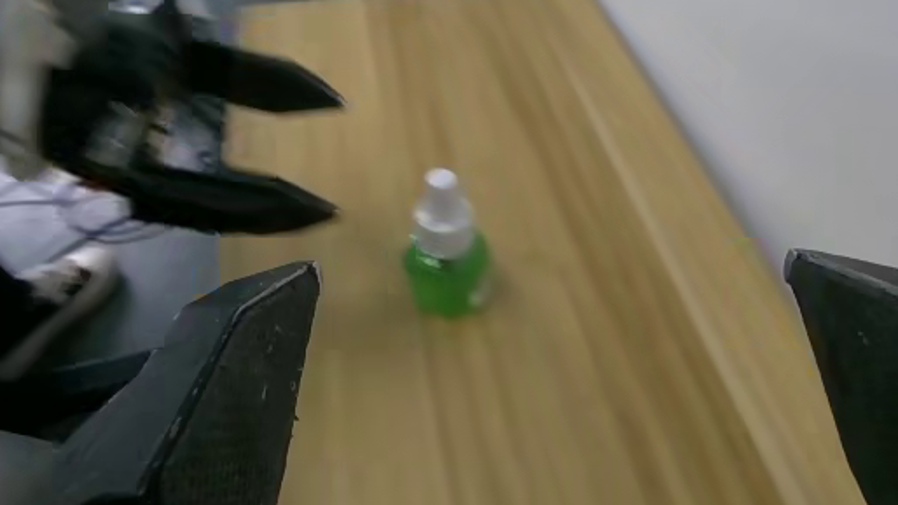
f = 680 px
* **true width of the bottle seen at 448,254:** 3.6 centimeters
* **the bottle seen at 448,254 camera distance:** 32.4 centimeters
